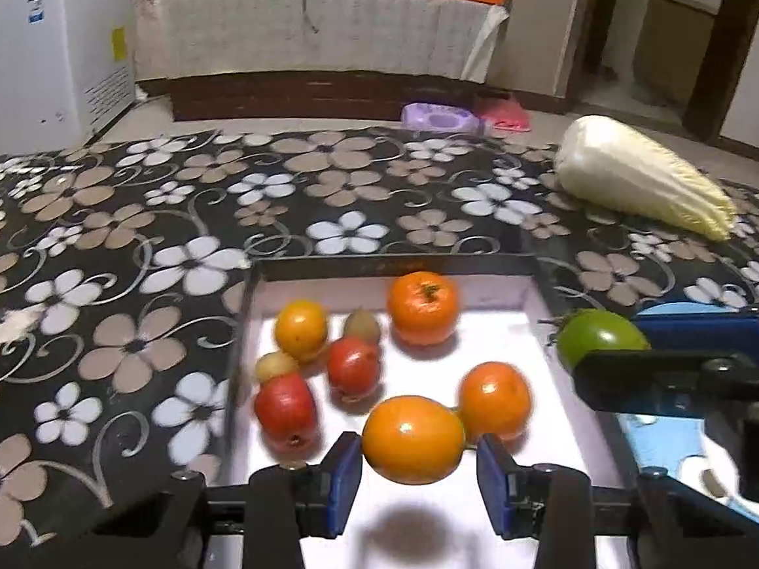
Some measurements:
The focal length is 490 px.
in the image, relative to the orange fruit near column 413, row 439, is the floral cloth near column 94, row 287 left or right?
Left
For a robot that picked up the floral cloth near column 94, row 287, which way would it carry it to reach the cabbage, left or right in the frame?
Right
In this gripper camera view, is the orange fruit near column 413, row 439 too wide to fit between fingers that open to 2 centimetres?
Yes
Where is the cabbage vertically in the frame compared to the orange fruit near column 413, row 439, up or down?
Up
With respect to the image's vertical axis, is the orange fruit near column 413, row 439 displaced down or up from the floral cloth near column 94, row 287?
Down
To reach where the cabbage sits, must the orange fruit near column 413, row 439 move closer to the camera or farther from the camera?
Farther
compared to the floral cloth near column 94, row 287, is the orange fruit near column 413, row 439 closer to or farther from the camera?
Closer
